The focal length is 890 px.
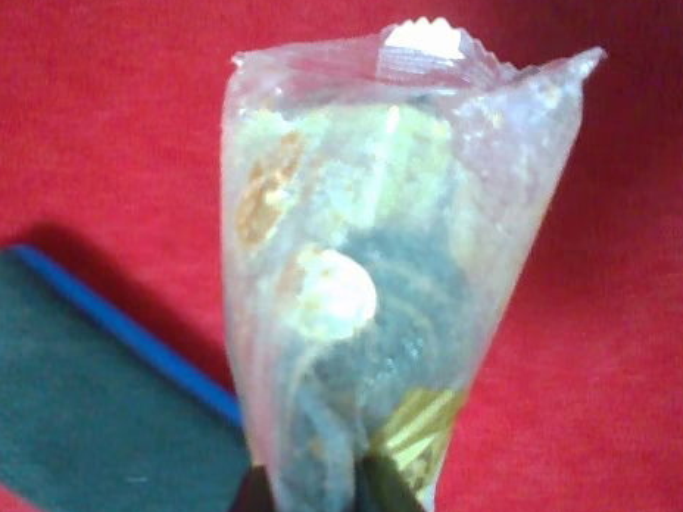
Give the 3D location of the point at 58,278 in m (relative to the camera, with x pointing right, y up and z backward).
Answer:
(-0.085, -0.007, -0.266)

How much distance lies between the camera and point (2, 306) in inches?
9.93

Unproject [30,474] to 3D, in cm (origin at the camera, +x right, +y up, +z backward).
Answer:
(-9.4, -6.6, -26.7)

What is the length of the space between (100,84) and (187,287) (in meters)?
0.07

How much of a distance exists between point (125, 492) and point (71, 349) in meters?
0.05

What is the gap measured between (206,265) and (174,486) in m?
0.07

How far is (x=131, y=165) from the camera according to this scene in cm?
26.6

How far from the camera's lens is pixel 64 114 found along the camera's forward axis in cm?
26.3

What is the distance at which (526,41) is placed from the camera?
0.857 ft

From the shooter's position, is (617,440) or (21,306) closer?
(21,306)

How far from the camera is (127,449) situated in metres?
0.26

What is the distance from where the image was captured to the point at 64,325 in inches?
10.07

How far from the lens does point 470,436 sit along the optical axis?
286 mm

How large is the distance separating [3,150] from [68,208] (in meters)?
0.03

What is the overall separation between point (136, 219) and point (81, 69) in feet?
0.15

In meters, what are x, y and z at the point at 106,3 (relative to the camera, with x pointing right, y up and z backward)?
(-0.067, 0.072, -0.256)

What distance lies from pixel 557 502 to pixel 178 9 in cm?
19.2

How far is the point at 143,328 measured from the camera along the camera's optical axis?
0.907ft

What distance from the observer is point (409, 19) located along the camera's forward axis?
0.26 metres
